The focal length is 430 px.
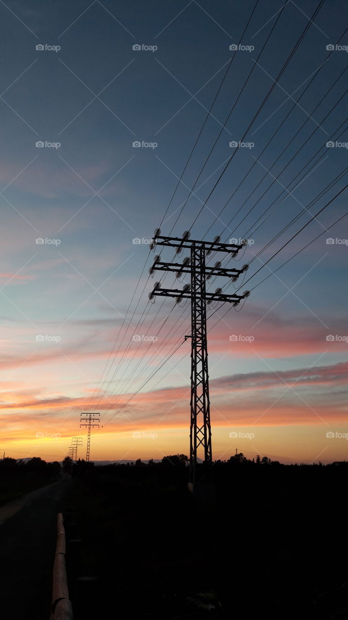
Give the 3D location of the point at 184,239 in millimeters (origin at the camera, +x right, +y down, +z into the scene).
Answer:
(541, -3576, 21672)

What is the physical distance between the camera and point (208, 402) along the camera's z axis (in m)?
20.0

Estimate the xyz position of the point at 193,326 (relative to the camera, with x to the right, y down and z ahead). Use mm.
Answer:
(984, 828, 21156)

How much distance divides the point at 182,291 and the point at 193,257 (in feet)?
6.69

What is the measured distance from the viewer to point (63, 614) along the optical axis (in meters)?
4.53

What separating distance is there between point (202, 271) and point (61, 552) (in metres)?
16.0

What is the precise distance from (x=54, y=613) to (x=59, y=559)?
10.4ft

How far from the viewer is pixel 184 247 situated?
72.9 feet

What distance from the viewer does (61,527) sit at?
42.8 feet

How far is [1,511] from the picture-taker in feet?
79.6

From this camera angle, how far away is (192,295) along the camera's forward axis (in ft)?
72.1

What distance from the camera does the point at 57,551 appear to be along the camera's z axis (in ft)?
30.0

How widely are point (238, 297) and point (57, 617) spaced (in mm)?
20324

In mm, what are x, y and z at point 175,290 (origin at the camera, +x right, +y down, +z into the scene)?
(79, -1069, 23266)

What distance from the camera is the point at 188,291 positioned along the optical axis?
23.2m

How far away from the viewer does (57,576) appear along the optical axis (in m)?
6.62
